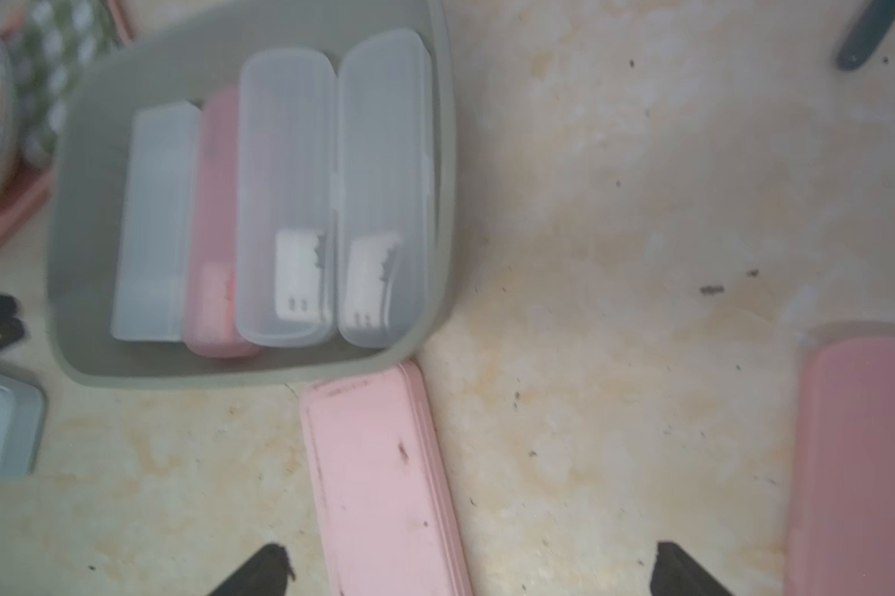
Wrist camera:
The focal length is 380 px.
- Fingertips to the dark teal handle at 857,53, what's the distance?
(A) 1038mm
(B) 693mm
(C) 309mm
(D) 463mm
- C
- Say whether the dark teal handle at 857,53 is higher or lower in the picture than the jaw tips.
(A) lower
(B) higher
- B
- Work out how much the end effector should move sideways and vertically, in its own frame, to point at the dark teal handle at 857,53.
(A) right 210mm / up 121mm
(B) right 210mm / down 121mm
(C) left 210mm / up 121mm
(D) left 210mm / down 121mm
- A
